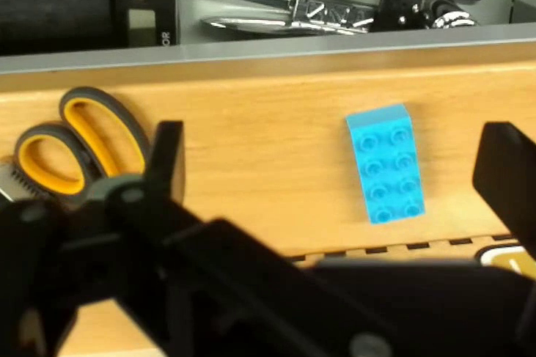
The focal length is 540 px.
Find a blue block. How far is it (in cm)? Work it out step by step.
Position in the image: (386, 163)
Opposite edges: (357, 171), (418, 158)
Apparent size = sqrt((418 - 357)^2 + (171 - 158)^2) = 62 px
Actual size: about 3.5 cm
Distance from the camera = focal length * actual size / apparent size = 540 * 3.5 / 62 = 30.5 cm
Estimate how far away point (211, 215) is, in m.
0.354
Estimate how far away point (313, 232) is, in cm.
35.8
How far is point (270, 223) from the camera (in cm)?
35.5
